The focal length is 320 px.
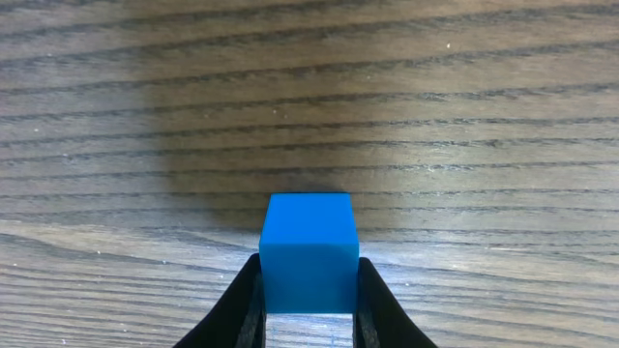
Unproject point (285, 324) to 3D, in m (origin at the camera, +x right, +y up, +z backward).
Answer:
(-0.009, -0.060, -0.130)

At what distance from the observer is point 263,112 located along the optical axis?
9.3 cm

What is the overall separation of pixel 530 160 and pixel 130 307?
0.16 m

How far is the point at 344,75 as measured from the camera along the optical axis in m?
0.09

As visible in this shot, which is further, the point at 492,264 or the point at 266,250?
the point at 492,264

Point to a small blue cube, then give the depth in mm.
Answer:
[309,253], 81 mm

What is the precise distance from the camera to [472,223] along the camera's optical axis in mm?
107

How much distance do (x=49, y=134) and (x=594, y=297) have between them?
200 millimetres

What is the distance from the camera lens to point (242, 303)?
2.71 inches

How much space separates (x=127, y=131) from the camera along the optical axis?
0.321 feet

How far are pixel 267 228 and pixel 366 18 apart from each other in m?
0.06

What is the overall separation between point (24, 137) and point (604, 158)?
18.0cm

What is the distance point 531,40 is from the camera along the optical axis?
83mm

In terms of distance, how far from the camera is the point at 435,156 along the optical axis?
0.10 m

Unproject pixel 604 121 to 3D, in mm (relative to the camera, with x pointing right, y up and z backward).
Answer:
(86, 16, -91)

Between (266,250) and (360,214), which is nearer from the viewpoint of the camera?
(266,250)

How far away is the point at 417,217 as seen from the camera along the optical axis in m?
0.11

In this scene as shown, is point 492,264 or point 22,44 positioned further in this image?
point 492,264
